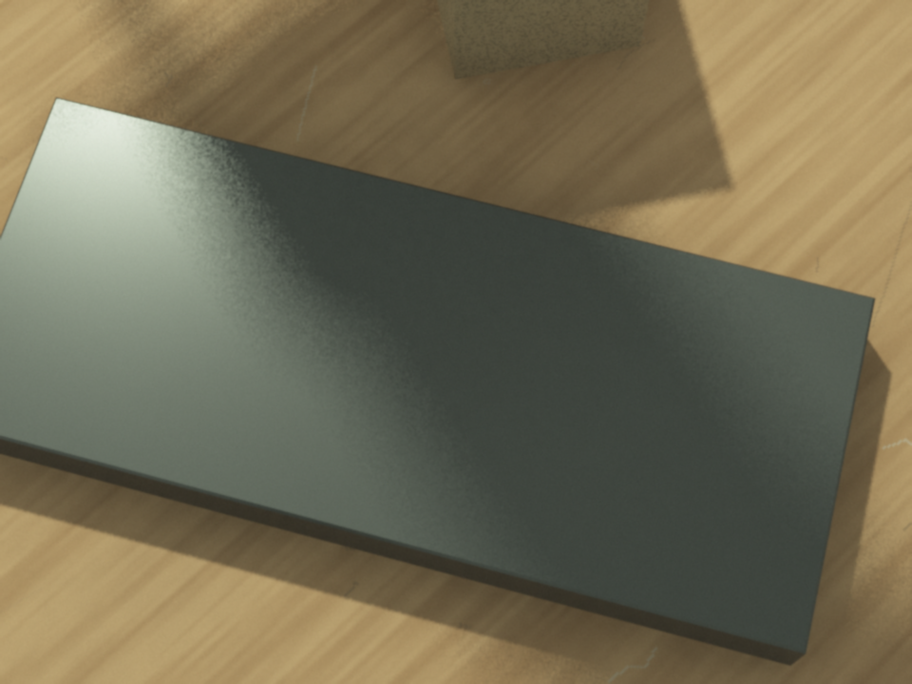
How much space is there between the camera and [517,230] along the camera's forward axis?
473mm

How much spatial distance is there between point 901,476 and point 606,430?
0.091 meters

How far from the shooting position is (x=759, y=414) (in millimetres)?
453

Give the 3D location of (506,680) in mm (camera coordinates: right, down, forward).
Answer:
(14, 95, 451)

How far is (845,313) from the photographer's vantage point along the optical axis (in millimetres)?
463

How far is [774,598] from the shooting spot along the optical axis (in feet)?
1.429

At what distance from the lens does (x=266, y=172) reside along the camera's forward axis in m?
0.479

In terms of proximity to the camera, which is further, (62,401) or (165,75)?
(165,75)

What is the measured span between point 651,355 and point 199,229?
137 mm

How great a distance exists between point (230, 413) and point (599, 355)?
0.349 feet

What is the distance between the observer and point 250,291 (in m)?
0.467

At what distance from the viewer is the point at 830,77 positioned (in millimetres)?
516

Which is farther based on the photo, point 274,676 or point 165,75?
point 165,75

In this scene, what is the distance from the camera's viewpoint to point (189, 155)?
481 millimetres

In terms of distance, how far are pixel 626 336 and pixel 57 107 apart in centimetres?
18.6

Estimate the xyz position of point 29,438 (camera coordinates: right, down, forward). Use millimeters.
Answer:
(-120, 27, 452)
